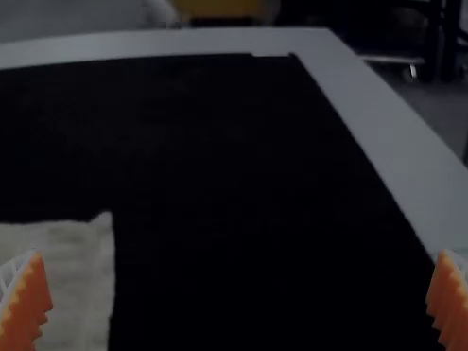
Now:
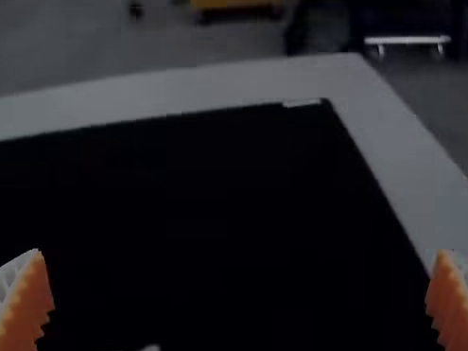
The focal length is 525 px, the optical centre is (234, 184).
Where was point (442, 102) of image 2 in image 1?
hidden
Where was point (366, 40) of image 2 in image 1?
hidden
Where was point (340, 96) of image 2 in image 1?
[309, 56]
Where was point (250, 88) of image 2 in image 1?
[222, 45]
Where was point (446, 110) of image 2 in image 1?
hidden
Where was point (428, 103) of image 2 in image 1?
hidden
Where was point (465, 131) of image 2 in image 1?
hidden
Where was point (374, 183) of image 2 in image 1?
[337, 110]
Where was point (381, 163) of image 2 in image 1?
[344, 101]
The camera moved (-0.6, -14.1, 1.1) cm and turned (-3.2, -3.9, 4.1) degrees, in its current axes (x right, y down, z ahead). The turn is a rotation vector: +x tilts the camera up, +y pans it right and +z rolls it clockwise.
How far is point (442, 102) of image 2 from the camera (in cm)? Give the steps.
In image 1: hidden, so can't triangulate
Depth by eye ≈ 233.9 cm
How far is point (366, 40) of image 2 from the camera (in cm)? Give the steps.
In image 1: hidden, so can't triangulate
Depth by eye ≈ 292.5 cm
